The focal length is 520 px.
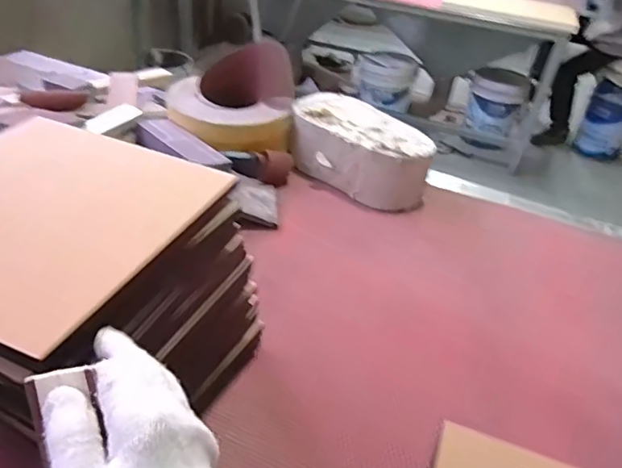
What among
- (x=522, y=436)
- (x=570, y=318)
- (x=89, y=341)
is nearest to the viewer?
(x=89, y=341)

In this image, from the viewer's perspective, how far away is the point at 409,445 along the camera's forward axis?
72.9cm

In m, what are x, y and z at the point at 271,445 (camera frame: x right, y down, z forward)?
(-0.056, 0.296, 0.736)

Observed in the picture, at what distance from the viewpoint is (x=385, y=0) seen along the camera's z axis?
7.737ft

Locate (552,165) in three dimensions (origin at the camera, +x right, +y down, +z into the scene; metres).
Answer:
(1.136, -0.321, 2.464)

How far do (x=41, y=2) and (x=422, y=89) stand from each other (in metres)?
1.729

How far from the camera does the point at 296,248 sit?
0.861 metres

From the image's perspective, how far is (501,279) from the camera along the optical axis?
2.747ft

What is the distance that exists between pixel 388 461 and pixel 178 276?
17.91 inches

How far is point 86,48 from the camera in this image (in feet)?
7.113

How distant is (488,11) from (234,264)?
7.200 feet

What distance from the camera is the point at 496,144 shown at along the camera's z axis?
8.657 feet

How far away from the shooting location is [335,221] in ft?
3.044

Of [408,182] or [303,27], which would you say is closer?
[408,182]

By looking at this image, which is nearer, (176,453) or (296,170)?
(176,453)

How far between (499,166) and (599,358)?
189.7 cm

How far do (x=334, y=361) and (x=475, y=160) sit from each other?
191.1 centimetres

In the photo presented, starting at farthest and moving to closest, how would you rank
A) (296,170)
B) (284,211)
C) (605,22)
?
(605,22) → (296,170) → (284,211)

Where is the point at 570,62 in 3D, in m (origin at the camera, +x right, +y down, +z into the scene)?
(1.193, -0.786, 2.404)

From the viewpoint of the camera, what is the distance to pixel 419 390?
0.756 m

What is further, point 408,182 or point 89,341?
point 408,182

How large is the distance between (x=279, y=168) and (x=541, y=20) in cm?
176.2

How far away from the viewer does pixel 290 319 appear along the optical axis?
31.13 inches
